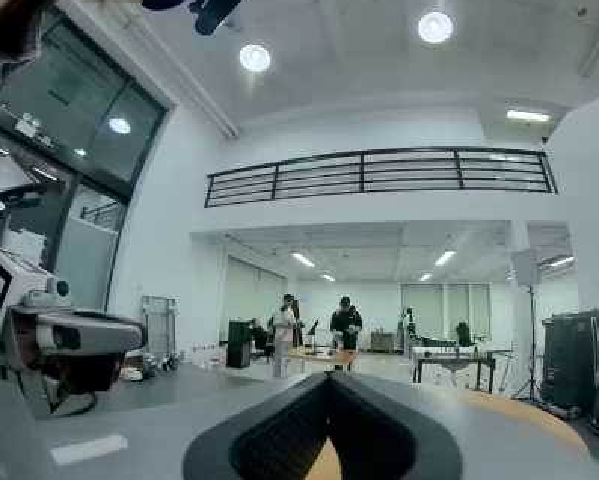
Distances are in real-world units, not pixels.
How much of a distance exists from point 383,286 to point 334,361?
3.798 metres

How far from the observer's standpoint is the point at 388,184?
2941 millimetres

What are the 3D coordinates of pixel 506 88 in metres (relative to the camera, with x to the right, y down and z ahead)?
(3.197, -2.604, 2.461)

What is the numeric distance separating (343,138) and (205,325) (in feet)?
13.275

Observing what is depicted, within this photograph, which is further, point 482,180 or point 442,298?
point 442,298

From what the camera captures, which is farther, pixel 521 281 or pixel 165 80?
pixel 165 80

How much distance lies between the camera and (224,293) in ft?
15.337

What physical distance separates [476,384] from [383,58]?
467.5 cm

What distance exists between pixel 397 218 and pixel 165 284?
3.476m

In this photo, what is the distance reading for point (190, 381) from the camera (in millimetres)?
2530

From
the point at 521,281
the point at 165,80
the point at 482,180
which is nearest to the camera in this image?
the point at 521,281

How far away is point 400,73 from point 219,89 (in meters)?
3.013

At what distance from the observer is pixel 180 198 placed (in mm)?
3633

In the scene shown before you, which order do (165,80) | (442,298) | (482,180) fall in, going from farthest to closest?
(442,298) > (165,80) > (482,180)

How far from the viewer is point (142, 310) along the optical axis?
9.574 feet

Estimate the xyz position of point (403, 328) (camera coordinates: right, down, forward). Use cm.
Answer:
(262.0, 224.2, 512.7)

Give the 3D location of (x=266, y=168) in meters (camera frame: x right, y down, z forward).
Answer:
(-0.559, -1.184, 3.758)

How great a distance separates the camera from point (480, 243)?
10.257 feet

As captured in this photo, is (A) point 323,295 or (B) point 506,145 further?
(A) point 323,295

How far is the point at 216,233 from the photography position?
12.142 ft

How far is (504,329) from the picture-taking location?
402.0cm

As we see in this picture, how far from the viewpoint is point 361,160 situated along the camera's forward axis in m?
3.131

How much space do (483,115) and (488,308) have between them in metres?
4.519
